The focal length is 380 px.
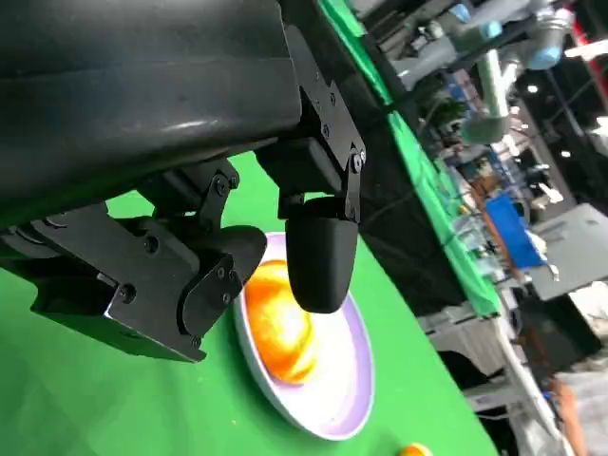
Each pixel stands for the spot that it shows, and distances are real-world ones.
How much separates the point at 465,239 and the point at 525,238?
0.178 metres

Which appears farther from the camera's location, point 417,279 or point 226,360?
point 417,279

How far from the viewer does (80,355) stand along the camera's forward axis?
0.197 meters

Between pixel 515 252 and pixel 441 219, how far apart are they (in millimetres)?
276

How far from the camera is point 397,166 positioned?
3.419 ft

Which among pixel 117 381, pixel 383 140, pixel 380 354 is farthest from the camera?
pixel 383 140

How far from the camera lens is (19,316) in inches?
7.21

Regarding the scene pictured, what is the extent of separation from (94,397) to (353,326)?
0.994 feet

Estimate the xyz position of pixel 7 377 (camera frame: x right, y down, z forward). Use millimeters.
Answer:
(-137, 67, 168)

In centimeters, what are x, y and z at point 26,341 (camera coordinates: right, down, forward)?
(-13.8, 5.5, 18.0)

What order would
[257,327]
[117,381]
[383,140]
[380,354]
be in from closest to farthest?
[117,381]
[257,327]
[380,354]
[383,140]

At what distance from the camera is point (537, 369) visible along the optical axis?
4.050 feet

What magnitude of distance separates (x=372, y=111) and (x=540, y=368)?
100.9cm

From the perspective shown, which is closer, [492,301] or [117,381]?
[117,381]

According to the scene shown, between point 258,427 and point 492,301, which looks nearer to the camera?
point 258,427

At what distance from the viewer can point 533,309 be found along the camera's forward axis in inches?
50.60

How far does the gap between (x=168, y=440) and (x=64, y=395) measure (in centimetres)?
6.4

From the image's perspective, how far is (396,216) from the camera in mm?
1093

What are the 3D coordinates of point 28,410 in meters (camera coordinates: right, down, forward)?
(-0.127, 0.083, 0.168)

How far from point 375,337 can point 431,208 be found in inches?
25.29

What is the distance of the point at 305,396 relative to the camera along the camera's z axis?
32.5cm

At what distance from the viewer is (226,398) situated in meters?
0.260

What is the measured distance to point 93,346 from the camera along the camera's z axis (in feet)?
0.673
